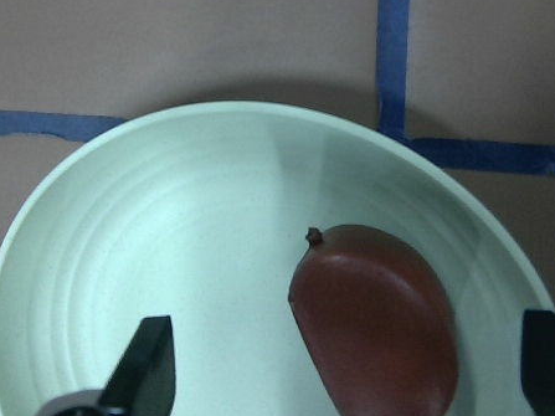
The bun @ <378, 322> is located 10 millimeters from the end effector's fingertips.
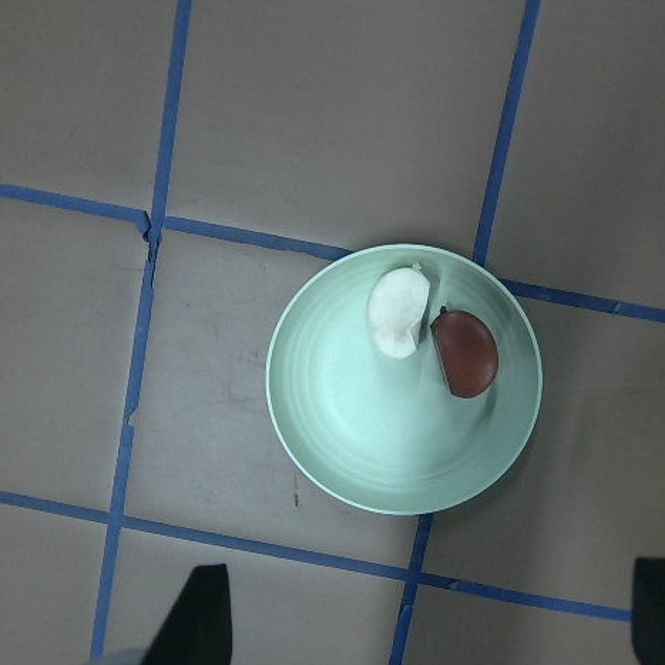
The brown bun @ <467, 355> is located 308 millimeters from the end effector's fingertips.
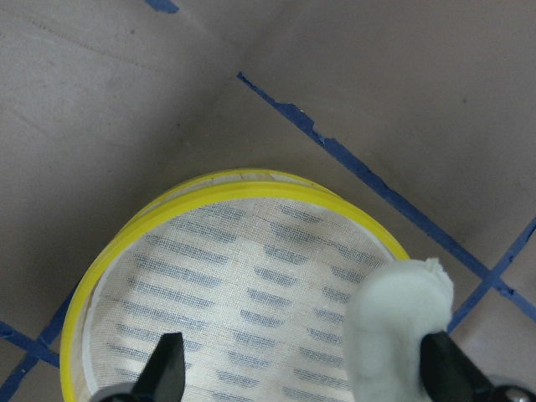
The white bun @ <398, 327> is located 47 millimeters from the end effector's fingertips.
